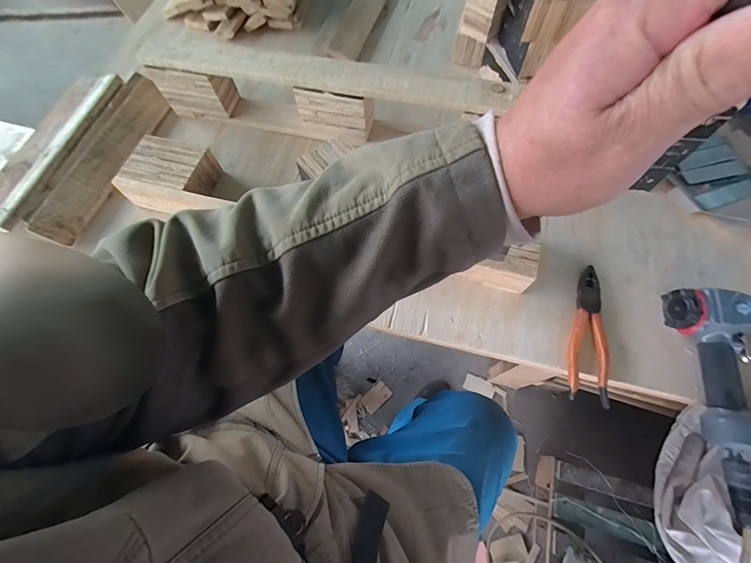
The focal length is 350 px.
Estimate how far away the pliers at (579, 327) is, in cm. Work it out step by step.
Opposite edges: (588, 265), (608, 408)
Real size across the view ≈ 20.5 cm
Size in the image = √((608 - 588)² + (408 - 265)²) = 144 px
Depth = focal length × real size / size in the image = 350 × 20.5 / 144 = 49.8 cm
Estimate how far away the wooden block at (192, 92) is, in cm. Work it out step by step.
Opposite edges: (146, 76), (237, 89)
Real size across the view ≈ 18.1 cm
Size in the image = √((237 - 146)² + (89 - 76)²) = 92 px
Depth = focal length × real size / size in the image = 350 × 18.1 / 92 = 68.9 cm
